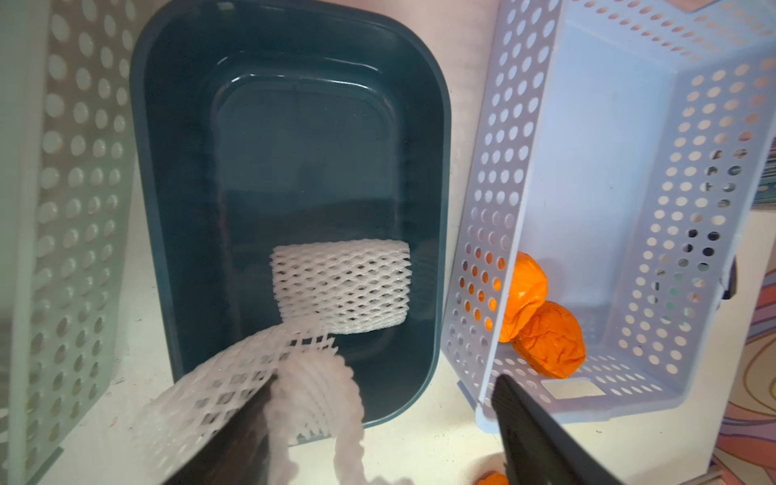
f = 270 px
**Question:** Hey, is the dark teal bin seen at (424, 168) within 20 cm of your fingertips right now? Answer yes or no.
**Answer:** yes

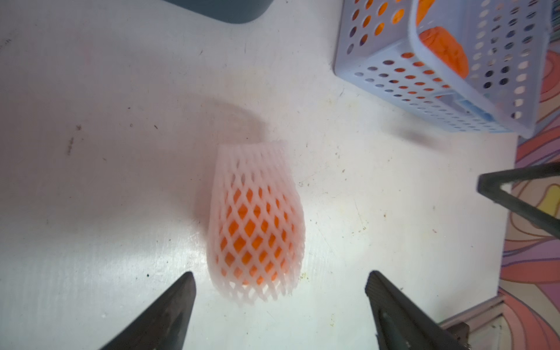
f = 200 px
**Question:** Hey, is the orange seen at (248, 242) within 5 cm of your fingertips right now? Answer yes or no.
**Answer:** yes

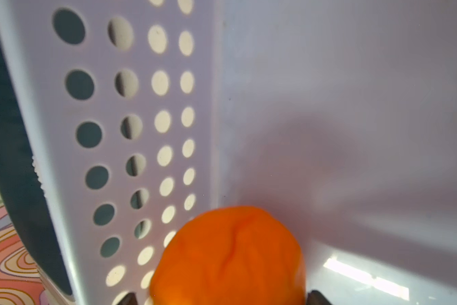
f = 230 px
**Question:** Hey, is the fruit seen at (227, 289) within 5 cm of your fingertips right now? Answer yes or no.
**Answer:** yes

